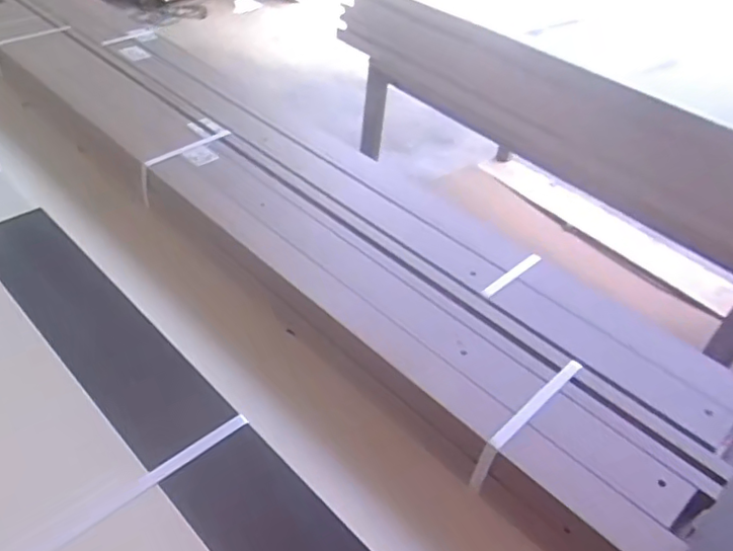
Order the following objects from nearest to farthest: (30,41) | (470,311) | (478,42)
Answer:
(470,311) → (30,41) → (478,42)

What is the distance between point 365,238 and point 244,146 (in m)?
0.281

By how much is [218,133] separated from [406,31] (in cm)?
98.3

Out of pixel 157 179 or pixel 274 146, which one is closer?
pixel 157 179

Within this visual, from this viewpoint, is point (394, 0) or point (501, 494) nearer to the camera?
point (501, 494)

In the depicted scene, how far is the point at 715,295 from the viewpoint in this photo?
2062 mm

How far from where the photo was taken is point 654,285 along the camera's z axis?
227.2cm

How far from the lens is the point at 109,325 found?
2.119 ft

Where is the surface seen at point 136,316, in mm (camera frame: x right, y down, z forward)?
(-251, 45, 661)

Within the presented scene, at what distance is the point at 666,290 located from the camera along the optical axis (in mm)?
2219

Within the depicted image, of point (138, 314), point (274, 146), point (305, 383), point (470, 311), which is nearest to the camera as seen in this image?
point (138, 314)

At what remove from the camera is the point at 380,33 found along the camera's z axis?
1.826m

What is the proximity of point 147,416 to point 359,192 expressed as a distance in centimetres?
46.6

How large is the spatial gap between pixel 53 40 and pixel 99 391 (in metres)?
0.873

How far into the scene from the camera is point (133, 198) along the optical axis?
935 mm

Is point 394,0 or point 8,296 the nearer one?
point 8,296

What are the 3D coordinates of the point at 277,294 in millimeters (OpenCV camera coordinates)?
(-111, 24, 766)

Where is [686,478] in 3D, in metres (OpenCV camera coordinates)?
(0.292, 0.187, 0.592)

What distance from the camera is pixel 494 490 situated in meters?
0.613

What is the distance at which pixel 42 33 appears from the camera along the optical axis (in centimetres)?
118.0

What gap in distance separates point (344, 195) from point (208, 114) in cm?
29.9

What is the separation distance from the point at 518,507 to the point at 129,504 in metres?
0.357

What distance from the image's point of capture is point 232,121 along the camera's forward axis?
1014 millimetres
